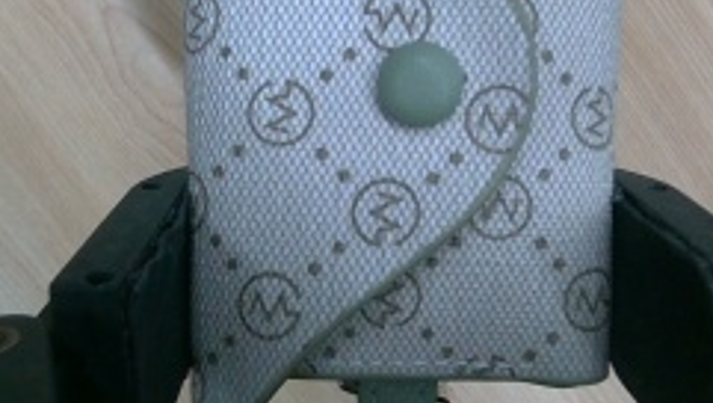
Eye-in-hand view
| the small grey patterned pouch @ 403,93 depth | 78mm |
